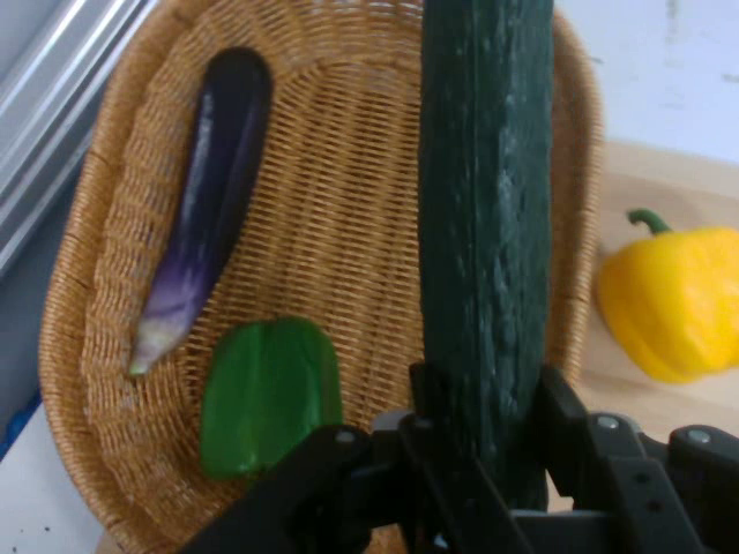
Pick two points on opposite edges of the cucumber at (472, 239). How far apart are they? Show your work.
True size ~ 3.0 cm
Endpoints: (419, 239), (550, 240)
Apparent size = sqrt((550 - 419)**2 + (240 - 239)**2) = 131 px
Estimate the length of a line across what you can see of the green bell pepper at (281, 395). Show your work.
True size ~ 7.1 cm
Endpoints: (201, 403), (340, 390)
Apparent size = sqrt((340 - 201)**2 + (403 - 390)**2) = 140 px
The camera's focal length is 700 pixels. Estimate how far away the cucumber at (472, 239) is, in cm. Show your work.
Depth = focal length * true size / apparent size = 700 * 3.0 / 131 = 16.0 cm
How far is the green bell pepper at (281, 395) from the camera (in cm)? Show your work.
Depth = focal length * true size / apparent size = 700 * 7.1 / 140 = 35.5 cm
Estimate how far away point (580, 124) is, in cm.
35.9
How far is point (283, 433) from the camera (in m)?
0.334
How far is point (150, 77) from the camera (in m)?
0.403
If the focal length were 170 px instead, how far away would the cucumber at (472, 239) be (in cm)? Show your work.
Depth = focal length * true size / apparent size = 170 * 3.0 / 131 = 3.9 cm
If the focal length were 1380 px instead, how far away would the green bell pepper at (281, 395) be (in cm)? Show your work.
Depth = focal length * true size / apparent size = 1380 * 7.1 / 140 = 70.0 cm
